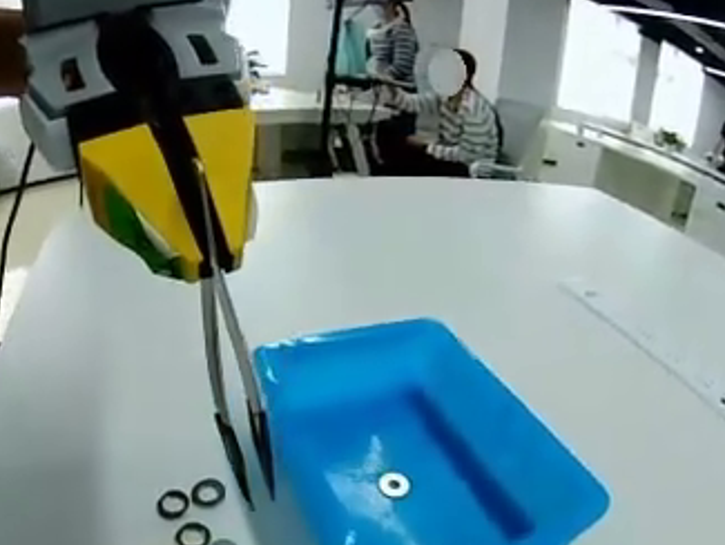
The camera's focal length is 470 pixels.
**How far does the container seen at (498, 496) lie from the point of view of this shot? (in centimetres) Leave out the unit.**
22.7

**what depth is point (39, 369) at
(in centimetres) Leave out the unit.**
30.0

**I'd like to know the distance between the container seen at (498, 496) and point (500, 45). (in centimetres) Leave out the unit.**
443.5

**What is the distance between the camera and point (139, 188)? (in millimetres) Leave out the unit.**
106

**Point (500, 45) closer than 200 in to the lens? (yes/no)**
yes

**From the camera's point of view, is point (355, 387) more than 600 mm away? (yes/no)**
no

